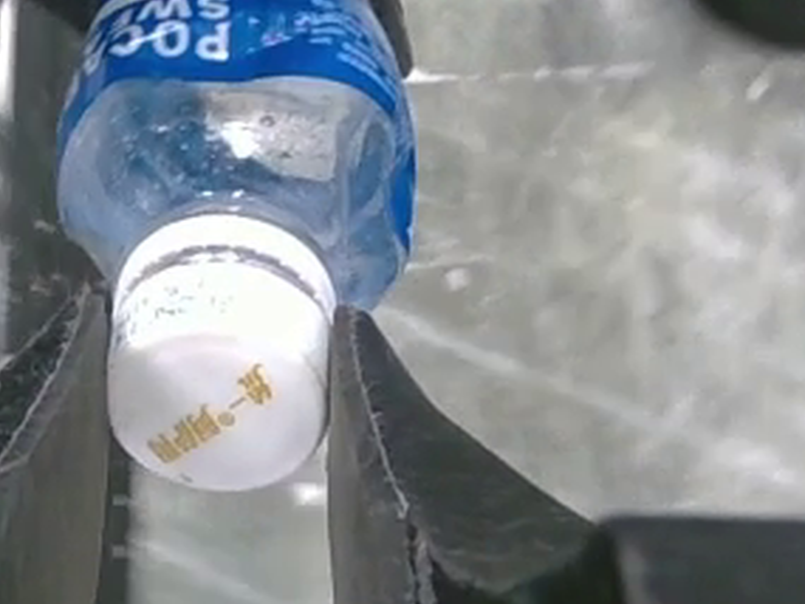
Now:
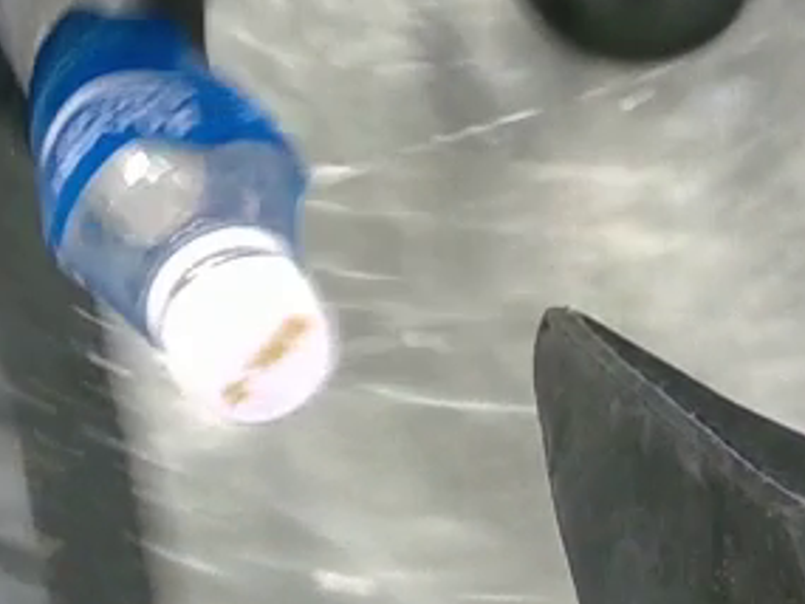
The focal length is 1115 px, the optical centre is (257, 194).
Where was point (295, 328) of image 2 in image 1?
moved
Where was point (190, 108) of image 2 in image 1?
moved
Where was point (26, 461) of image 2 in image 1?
[32, 293]
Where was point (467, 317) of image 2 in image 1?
[515, 270]
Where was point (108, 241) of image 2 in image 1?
moved
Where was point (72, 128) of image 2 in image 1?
moved
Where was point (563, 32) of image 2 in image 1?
out of view
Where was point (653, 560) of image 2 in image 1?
on the gripper
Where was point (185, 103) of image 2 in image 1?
moved
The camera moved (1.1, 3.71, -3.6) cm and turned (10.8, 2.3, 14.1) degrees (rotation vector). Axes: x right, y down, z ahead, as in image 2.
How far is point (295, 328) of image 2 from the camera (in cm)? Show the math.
Match in image 1: it moved, so can't triangulate
Estimated depth ≈ 20.1 cm
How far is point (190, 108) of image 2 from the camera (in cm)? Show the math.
Match in image 1: it moved, so can't triangulate
Estimated depth ≈ 23.2 cm
